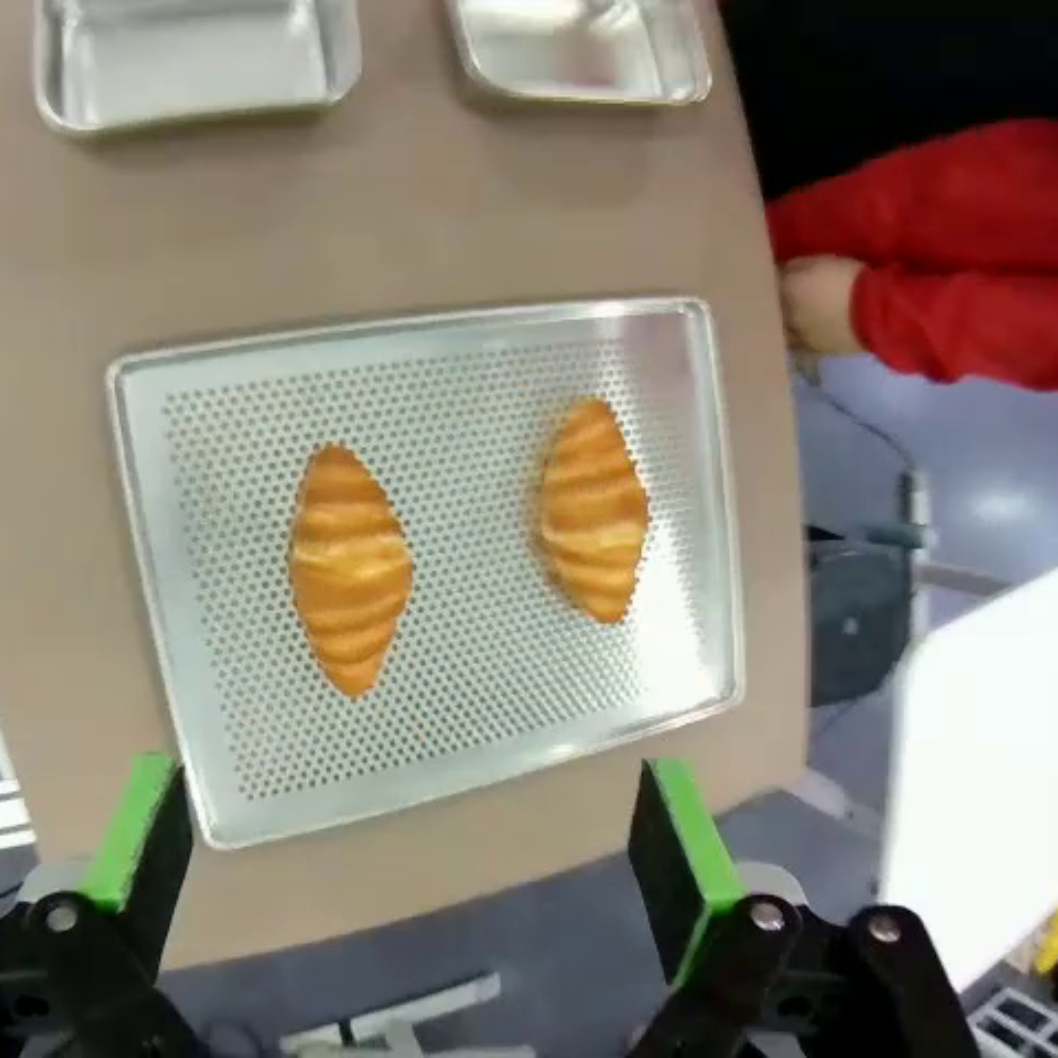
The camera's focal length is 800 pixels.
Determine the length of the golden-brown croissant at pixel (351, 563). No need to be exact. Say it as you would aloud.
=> Fourteen centimetres
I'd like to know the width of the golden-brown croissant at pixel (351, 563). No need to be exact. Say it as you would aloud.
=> Seven centimetres
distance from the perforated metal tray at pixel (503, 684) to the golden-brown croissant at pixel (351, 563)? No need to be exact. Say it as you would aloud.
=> Fifteen centimetres
